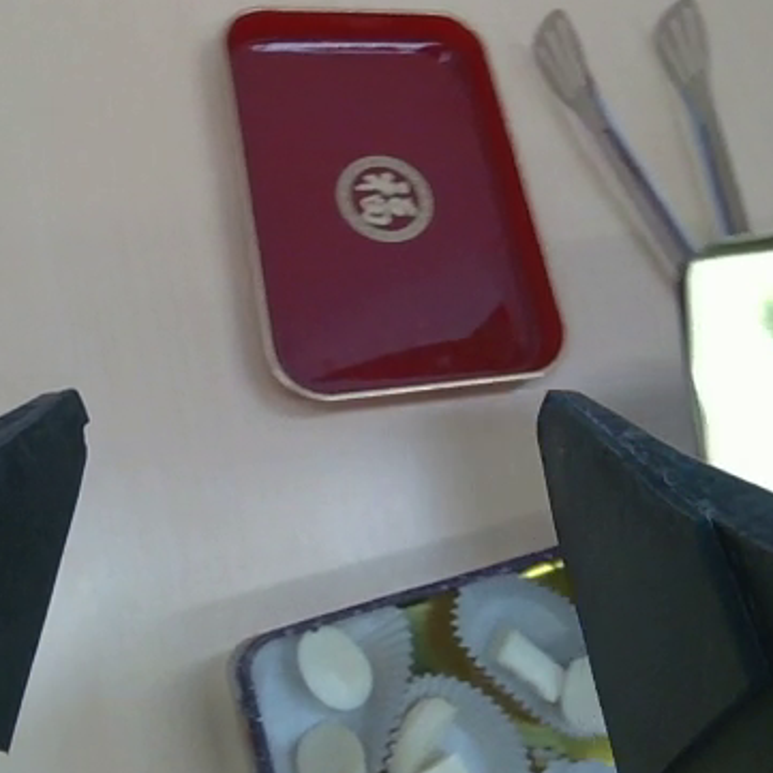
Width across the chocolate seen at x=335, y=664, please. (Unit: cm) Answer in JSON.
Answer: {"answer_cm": 2.6}
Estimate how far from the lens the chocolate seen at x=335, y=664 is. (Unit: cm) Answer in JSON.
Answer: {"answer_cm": 35.5}
